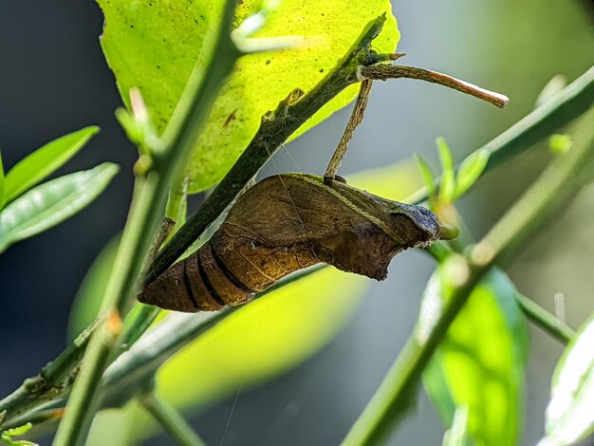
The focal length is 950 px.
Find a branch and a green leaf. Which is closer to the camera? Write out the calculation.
Branch: pixel (269, 145), depth ≈ 8.2 cm
Green leaf: pixel (257, 323), depth ≈ 12.9 cm
Depths: 8.2 < 12.9
Closer to the camera: branch
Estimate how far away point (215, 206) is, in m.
0.085
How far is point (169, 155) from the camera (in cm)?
7.7
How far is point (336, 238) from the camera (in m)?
0.093
